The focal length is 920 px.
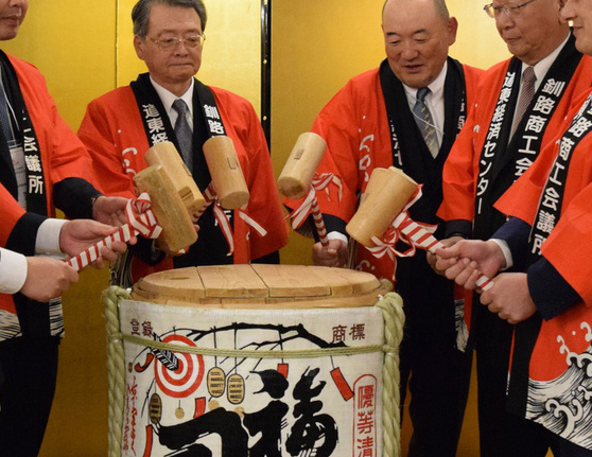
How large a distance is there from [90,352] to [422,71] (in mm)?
1500

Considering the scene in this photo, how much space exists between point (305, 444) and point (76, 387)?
1.72 metres

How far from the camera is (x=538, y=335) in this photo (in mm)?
1763

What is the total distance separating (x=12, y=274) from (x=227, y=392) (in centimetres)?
45

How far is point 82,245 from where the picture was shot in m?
2.02

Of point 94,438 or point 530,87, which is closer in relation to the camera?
point 530,87

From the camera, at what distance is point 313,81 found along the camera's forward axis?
3232mm

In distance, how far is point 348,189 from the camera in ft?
8.78

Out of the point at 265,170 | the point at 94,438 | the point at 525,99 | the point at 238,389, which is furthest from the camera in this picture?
the point at 94,438

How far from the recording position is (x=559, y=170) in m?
1.78

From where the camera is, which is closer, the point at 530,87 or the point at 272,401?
the point at 272,401

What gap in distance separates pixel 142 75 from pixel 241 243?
57cm

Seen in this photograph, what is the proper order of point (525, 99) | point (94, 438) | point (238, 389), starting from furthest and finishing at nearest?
point (94, 438), point (525, 99), point (238, 389)

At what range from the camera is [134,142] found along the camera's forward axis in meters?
2.57

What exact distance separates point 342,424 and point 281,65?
174cm

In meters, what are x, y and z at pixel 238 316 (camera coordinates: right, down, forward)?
(-0.10, 0.16, 1.64)

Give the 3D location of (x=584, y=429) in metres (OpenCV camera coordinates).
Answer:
(0.52, 0.37, 1.68)

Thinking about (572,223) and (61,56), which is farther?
(61,56)

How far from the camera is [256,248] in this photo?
2.70 metres

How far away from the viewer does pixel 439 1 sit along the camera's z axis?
8.74 ft

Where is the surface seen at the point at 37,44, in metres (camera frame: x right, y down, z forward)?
(-0.89, -0.63, 3.12)

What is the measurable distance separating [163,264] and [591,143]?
1207mm

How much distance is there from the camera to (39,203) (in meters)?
2.26
